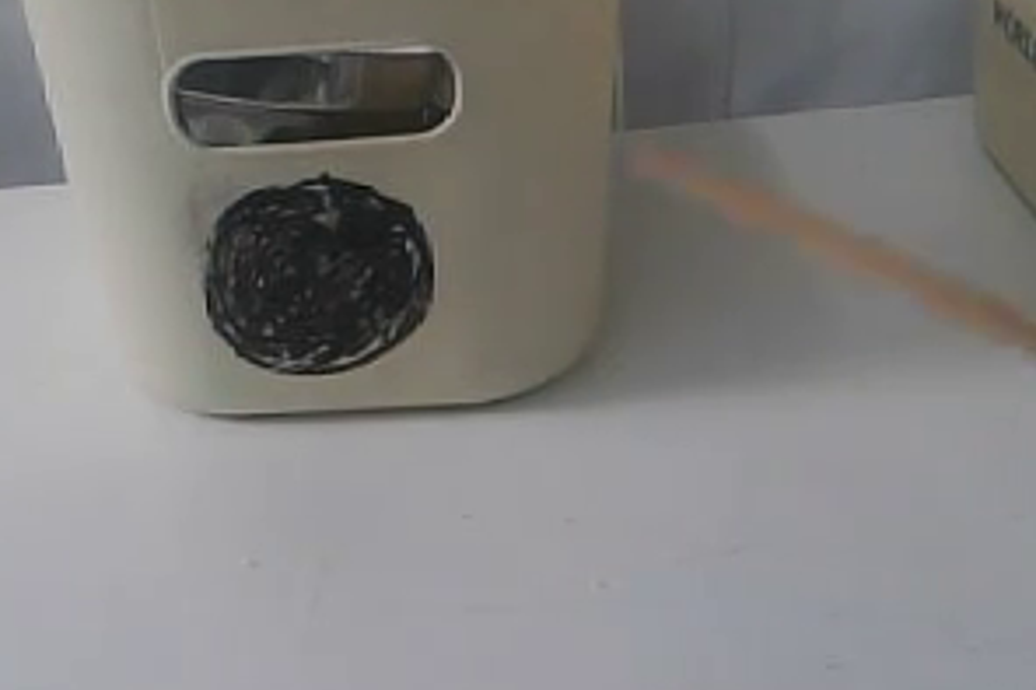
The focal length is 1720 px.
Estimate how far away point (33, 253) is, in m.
0.662
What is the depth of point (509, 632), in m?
0.429
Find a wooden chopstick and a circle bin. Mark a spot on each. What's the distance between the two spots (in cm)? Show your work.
Wooden chopstick: pixel (736, 201), depth: about 64.5 cm
Circle bin: pixel (337, 159), depth: about 47.1 cm
Gap across the image: about 15.0 cm
Depth gap = 64.5 - 47.1 = 17.4 cm
Total distance = sqrt(gap across the image^2 + depth gap^2) = sqrt(15.0^2 + 17.4^2) = 23.0 cm
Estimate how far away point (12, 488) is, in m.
0.514
